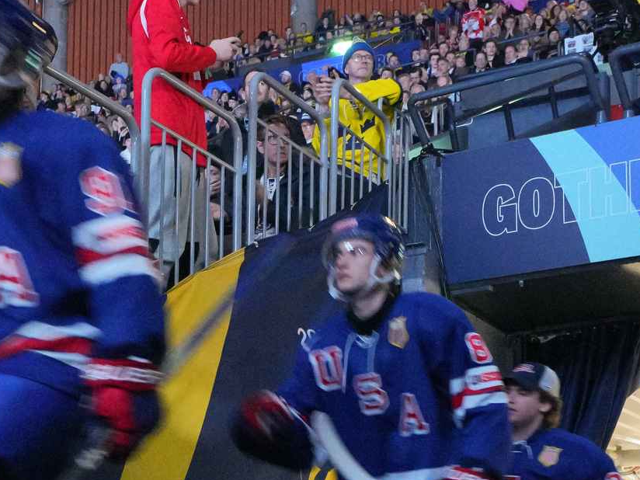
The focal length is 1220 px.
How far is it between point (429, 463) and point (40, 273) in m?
1.38

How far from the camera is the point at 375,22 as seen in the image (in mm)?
19072

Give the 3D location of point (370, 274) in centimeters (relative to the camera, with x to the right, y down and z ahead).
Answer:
(14, 10, 348)

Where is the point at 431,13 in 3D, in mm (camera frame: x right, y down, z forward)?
(1613, -3270, 18316)

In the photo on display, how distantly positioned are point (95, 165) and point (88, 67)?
808 inches

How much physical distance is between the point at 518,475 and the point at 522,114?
4.54 metres

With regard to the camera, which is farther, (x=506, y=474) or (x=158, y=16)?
(x=158, y=16)

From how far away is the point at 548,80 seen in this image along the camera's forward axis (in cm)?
902

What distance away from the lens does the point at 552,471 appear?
4.32 meters

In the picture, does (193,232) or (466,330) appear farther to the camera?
(193,232)

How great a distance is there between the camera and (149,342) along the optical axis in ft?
7.40

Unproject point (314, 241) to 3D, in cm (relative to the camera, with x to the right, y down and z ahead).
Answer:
(-2, 1, 473)

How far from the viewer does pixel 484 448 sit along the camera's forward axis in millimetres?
3154

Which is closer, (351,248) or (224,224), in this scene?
(351,248)

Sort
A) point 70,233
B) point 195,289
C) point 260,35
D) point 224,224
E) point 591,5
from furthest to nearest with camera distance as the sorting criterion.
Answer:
1. point 260,35
2. point 591,5
3. point 224,224
4. point 195,289
5. point 70,233

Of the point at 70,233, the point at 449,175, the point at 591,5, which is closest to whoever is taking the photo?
the point at 70,233

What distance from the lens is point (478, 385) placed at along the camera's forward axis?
3293 millimetres

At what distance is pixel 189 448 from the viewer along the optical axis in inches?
155

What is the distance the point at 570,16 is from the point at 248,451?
1110cm

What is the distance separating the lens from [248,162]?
17.7 ft

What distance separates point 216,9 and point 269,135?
17.2 metres

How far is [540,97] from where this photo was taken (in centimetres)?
859

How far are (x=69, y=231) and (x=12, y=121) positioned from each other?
0.97ft
